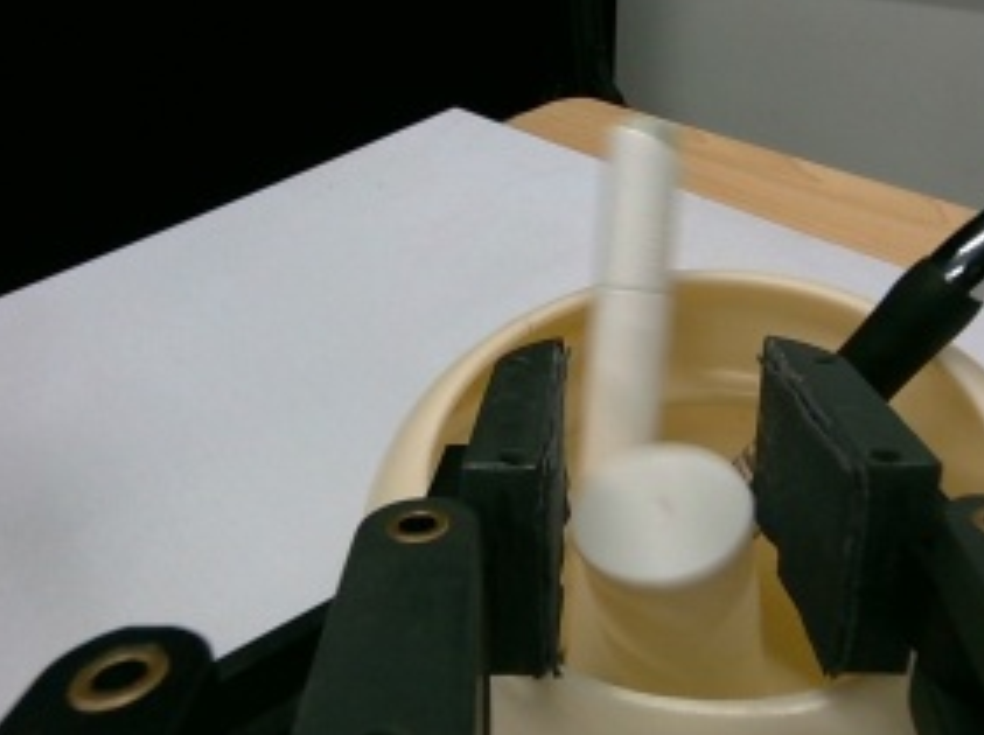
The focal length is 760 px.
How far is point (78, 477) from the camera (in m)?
0.256
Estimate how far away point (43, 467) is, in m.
0.262
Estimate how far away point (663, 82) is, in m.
1.630
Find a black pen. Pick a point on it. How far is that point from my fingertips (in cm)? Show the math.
Where the fingertips would meet: pixel (657, 397), depth ≈ 11.2 cm
Black pen: pixel (947, 295), depth ≈ 10.5 cm
Ahead = object depth − fingertip depth = 10.5 − 11.2 = -0.7 cm
Right of the fingertips ≈ 4.0 cm
Down from the fingertips ≈ -1.4 cm
Distance = √(ahead² + right² + down²) = √((-0.7)² + 4.0² + (-1.4)²) = 4.3 cm
